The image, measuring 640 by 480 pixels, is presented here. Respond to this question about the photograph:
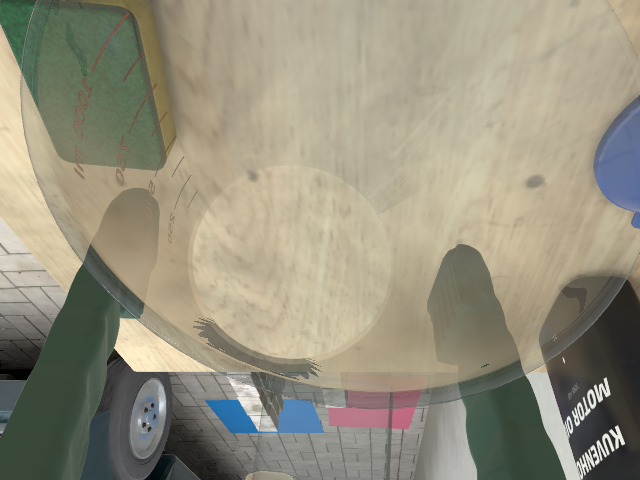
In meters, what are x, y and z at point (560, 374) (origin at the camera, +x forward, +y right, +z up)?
(0.392, 0.210, -0.117)

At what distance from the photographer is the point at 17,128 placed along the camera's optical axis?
0.973 ft

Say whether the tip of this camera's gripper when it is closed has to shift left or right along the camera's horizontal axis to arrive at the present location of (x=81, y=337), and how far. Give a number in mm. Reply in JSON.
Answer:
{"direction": "left", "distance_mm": 45}

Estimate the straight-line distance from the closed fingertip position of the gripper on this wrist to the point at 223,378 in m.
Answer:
2.659

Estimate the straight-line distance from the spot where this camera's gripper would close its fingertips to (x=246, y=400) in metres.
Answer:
2.108

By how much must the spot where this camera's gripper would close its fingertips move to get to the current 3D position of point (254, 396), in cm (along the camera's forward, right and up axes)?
(190.2, -29.6, -71.8)

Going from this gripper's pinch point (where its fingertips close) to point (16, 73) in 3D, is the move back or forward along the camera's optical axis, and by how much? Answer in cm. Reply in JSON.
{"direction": "forward", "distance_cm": 9.1}

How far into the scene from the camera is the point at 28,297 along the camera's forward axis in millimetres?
2101

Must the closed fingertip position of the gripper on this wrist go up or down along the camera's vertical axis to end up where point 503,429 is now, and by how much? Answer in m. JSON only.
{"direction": "down", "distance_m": 0.037}

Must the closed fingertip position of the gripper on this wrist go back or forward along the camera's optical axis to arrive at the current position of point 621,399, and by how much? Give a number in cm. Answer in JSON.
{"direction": "forward", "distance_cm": 13.3}

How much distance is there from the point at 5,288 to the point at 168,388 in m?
0.976

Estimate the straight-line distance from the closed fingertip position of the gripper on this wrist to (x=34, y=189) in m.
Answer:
0.266

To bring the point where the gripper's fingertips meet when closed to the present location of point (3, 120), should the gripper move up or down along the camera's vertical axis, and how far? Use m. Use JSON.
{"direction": "up", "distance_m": 0.084}

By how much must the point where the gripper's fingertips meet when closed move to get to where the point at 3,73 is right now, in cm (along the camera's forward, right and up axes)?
(9.1, -18.1, 10.5)

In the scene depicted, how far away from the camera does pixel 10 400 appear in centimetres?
171.1

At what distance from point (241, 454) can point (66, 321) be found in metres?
4.047

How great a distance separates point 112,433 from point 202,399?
90.4cm

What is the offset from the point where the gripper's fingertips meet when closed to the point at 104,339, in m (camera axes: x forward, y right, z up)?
(-0.072, -0.043, -0.017)

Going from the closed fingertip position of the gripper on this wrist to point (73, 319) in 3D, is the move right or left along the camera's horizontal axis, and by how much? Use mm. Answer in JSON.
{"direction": "left", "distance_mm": 49}

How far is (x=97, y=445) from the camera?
1876 millimetres
